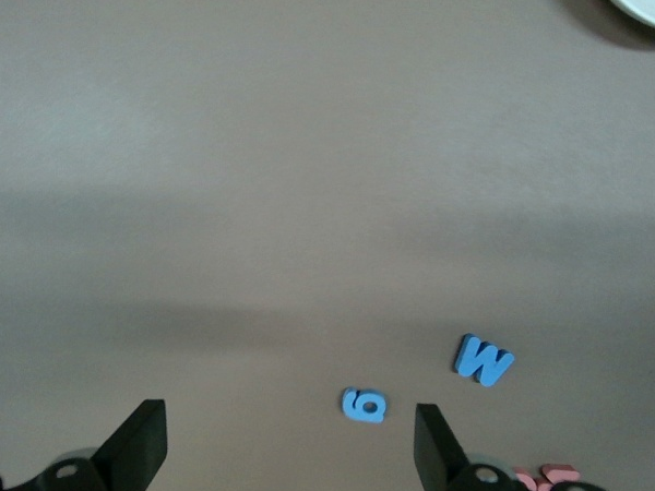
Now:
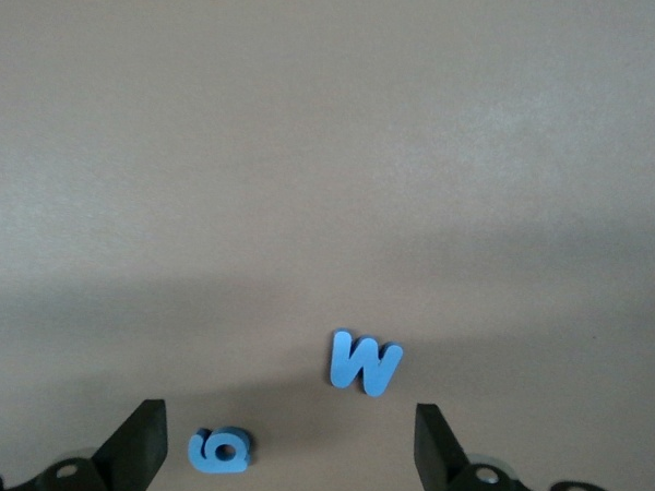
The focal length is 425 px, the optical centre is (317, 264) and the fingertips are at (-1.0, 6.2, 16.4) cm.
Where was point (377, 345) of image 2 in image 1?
[497, 350]
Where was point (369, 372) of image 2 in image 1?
[486, 369]
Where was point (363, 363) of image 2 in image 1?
[484, 362]
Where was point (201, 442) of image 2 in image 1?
[353, 398]
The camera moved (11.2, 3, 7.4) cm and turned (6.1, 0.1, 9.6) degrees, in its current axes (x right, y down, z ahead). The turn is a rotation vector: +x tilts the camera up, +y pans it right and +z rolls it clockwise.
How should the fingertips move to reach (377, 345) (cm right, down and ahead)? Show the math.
In image 1: (497, 350)
Lens distortion: small
With the camera's turn undone = (497, 350) rotated by (-6.1, -0.1, -9.6) degrees = (516, 366)
Disparity in x = 516 − 377 = 139 px
Pixels from centre = 516 − 317 = 199 px
Depth = (focal length × move right − pixels from centre × move ahead) / disparity = (425 × 11.2 − 199 × 7.4) / 139 = (4760 − 1472.6) / 139 = 3287.4 / 139 = 23.7 cm
Right of the camera = (x − centre x) × depth / focal length = (377 − 317) × 23.7 / 425 = 3.3 cm
Down from the camera = (y − centre y) × depth / focal length = (345 − 264) × 23.7 / 425 = 4.5 cm
From the fingertips = (right, down, depth) − fingertips = (3.3, 4.5, 23.7) − (-1.0, 6.2, 16.4) = (4.3, -1.7, 7.3) cm
If I closed now, would that point be between the fingertips? no
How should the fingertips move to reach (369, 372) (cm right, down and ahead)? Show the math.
In image 1: (486, 369)
Lens distortion: small
With the camera's turn undone = (486, 369) rotated by (-6.1, -0.1, -9.6) degrees = (509, 387)
Disparity in x = 509 − 369 = 140 px
Pixels from centre = 509 − 317 = 192 px
Depth = (focal length × move right − pixels from centre × move ahead) / disparity = (425 × 11.2 − 192 × 7.4) / 140 = (4760 − 1420.8) / 140 = 3339.2 / 140 = 23.9 cm
Right of the camera = (x − centre x) × depth / focal length = (369 − 317) × 23.9 / 425 = 2.9 cm
Down from the camera = (y − centre y) × depth / focal length = (372 − 264) × 23.9 / 425 = 6.1 cm
From the fingertips = (right, down, depth) − fingertips = (2.9, 6.1, 23.9) − (-1.0, 6.2, 16.4) = (3.9, -0.1, 7.5) cm
If I closed now, would that point be between the fingertips? no
